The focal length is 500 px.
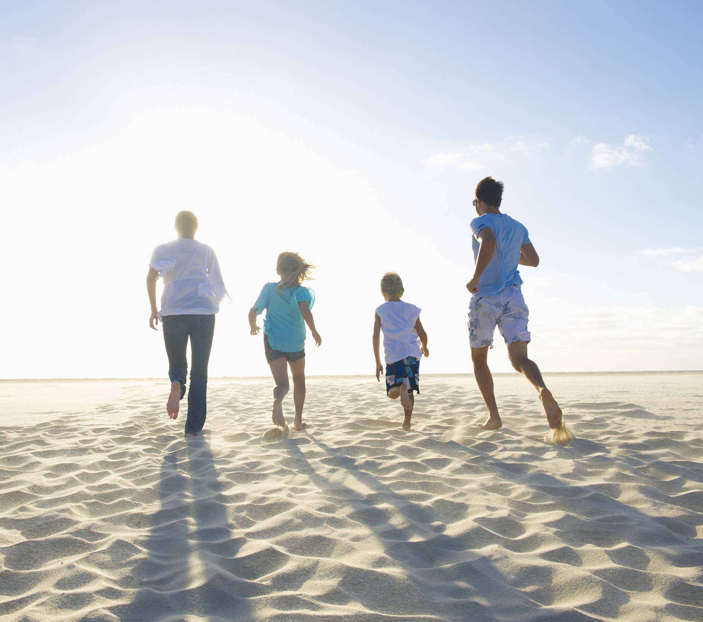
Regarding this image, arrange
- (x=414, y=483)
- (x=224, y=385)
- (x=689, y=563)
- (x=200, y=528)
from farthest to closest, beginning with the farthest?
(x=224, y=385) > (x=414, y=483) > (x=200, y=528) > (x=689, y=563)

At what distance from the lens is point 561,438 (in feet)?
13.5

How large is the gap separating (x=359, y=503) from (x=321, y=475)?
64cm

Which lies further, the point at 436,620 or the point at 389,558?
the point at 389,558

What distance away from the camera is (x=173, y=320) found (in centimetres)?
486

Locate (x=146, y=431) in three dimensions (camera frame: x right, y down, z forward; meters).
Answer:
(-2.13, 1.25, 5.18)

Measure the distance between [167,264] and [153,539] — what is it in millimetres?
2992

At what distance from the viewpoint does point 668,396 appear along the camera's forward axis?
7.10 m

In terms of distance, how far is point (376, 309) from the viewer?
545 centimetres

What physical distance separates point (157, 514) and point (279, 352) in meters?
2.50

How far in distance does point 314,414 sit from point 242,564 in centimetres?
406

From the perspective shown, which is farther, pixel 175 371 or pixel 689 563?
pixel 175 371

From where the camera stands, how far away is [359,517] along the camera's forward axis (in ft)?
8.80

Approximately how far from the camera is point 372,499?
294 cm

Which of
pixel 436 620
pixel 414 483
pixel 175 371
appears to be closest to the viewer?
pixel 436 620

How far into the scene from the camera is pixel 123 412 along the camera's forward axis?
6.57m

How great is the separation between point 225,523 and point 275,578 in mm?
683

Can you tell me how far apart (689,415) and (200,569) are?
529 cm

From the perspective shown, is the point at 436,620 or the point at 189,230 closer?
the point at 436,620

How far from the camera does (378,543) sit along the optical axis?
2.35 m

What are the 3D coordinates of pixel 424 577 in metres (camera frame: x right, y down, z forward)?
(0.30, 1.09, 2.05)

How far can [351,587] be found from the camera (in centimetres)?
199

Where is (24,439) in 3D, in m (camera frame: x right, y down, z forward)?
(-3.07, 1.21, 4.69)
